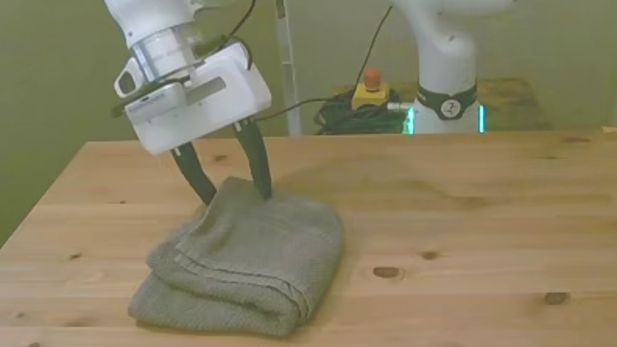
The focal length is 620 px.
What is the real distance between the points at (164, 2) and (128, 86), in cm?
11.4
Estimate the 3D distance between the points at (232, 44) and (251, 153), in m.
0.127
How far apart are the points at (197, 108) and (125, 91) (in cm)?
9.7
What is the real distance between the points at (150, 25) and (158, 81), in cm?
6.6
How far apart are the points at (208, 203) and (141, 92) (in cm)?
15.8
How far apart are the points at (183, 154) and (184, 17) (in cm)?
16.9
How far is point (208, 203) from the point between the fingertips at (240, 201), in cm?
4.5
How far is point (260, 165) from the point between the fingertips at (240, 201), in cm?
6.4
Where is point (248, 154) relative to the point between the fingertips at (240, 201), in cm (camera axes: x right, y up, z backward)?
1.8, 5.7, 4.8
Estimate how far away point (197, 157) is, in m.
0.785
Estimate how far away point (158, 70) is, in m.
0.697
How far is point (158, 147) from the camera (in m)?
0.777
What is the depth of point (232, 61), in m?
0.680
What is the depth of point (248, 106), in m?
0.691
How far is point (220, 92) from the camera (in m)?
0.701
